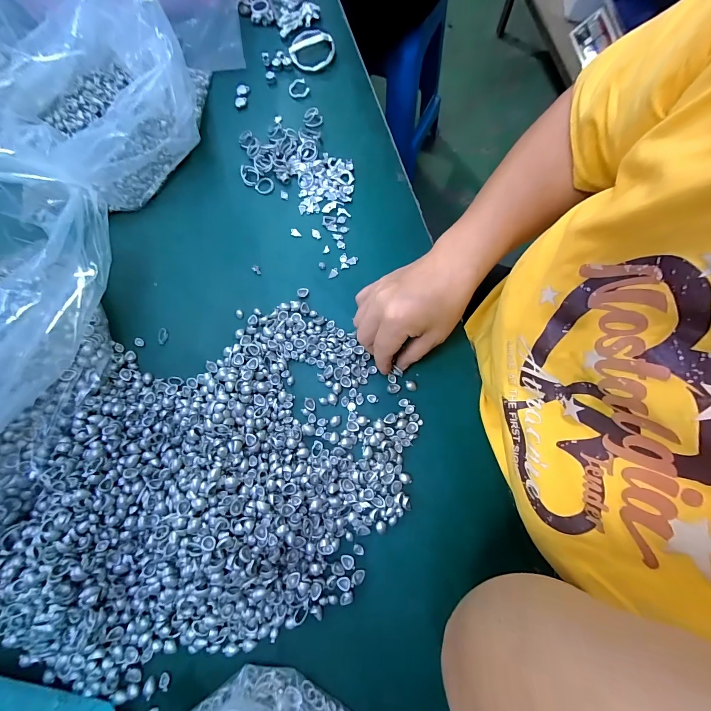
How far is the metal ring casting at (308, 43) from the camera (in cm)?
41.7
